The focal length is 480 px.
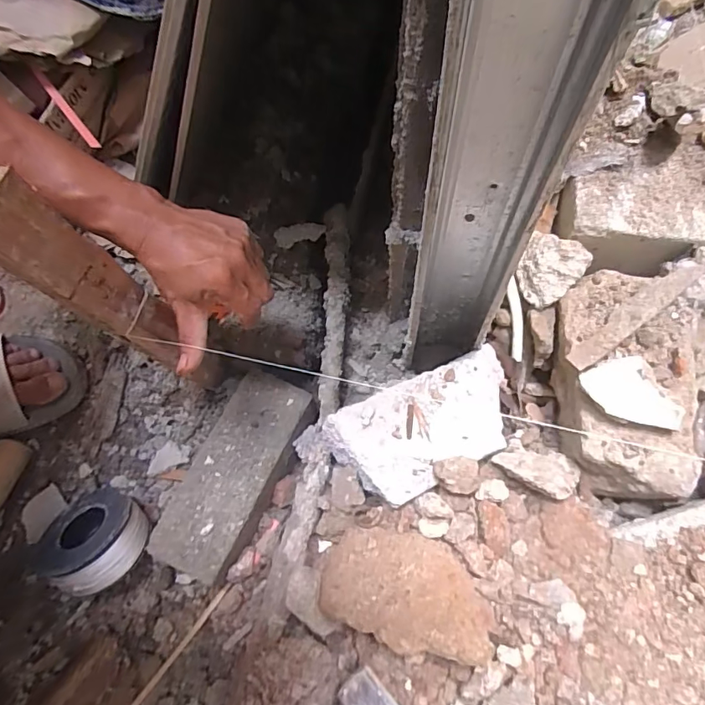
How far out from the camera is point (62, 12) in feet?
1.677

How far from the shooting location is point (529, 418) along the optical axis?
1.586ft

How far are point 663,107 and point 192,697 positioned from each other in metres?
0.707

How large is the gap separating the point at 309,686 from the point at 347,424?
0.199 metres

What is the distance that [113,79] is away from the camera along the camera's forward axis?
612mm

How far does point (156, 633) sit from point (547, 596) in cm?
34.9

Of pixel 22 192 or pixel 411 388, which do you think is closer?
pixel 22 192

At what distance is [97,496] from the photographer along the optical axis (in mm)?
492

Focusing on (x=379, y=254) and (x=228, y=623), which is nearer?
(x=228, y=623)

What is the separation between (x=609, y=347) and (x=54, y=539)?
52.8 cm

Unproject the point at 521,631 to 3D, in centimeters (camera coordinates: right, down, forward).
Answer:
(12.8, 20.6, 37.0)

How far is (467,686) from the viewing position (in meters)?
0.360

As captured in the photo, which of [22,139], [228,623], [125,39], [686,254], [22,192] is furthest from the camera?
[125,39]

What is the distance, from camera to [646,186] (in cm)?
45.2

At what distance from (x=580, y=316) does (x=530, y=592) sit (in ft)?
0.783

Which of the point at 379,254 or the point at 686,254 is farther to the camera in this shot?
the point at 379,254

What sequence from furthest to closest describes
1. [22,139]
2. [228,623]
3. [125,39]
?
1. [125,39]
2. [228,623]
3. [22,139]

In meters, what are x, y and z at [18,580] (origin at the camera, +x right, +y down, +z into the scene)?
(-0.319, 0.216, 0.496)

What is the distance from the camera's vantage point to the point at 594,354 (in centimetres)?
41.2

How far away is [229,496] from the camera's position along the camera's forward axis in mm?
481

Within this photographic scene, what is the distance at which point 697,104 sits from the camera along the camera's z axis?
1.577ft

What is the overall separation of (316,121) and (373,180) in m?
0.129

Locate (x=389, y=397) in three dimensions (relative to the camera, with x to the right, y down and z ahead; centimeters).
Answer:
(3.5, 3.8, 43.2)
